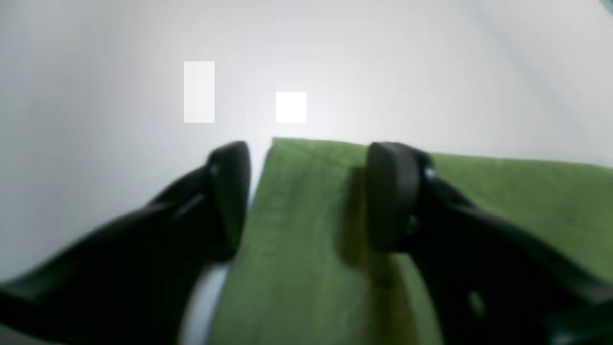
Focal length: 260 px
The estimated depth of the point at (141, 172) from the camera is 10 cm.
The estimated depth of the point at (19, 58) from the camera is 10 cm.
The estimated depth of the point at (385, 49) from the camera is 14 cm.
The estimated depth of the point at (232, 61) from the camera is 12 cm.
